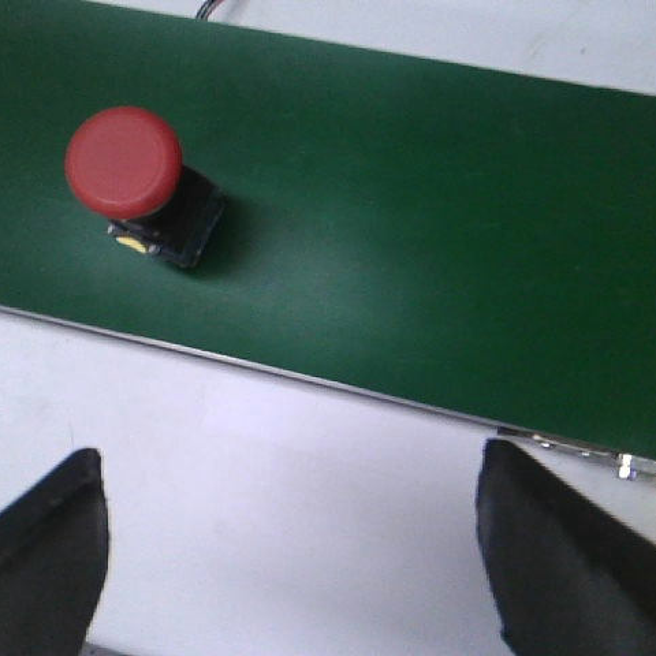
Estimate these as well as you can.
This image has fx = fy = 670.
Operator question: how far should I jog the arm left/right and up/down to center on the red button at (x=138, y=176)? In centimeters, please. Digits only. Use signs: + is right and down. -5.1, -3.7
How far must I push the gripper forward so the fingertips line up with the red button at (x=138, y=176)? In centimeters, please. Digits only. 11.3
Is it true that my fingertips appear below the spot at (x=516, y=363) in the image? yes
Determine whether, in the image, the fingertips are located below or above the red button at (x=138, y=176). below
